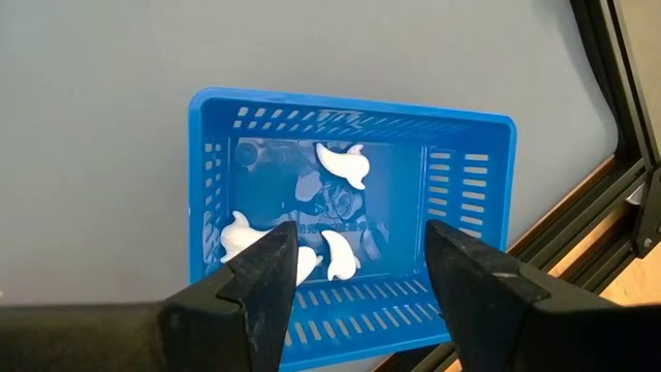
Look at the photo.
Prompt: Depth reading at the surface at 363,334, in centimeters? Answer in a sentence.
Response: From the viewpoint of this photo, the surface at 363,334 is 16.4cm away.

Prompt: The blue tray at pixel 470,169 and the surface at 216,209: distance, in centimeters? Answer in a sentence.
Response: The estimated distance from the surface at 216,209 to the blue tray at pixel 470,169 is 13.8cm.

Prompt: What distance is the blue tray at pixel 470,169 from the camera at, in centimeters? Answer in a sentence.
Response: Looking through the camera, the blue tray at pixel 470,169 is about 18.9cm away.

